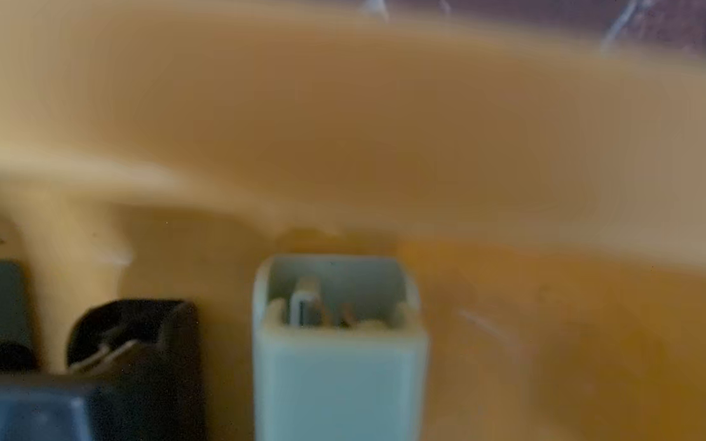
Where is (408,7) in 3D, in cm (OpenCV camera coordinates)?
(1.0, -3.8, 8.9)

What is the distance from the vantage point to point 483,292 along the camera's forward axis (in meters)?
0.088

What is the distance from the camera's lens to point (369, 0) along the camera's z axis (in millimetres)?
88

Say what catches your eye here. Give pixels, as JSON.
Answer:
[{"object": "pale green bar", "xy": [339, 397]}]

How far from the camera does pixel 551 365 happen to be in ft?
0.294

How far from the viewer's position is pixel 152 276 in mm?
85

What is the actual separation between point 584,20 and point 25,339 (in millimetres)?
127

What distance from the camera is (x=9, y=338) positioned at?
0.077 m

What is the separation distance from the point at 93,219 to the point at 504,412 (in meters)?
0.094

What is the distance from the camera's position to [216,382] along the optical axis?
0.088m

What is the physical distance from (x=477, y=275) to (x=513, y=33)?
4.4 centimetres

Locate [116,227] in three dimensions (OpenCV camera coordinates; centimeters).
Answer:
(-4.8, 0.2, 8.4)

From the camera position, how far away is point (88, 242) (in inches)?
3.31

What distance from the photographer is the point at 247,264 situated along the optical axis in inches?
3.41
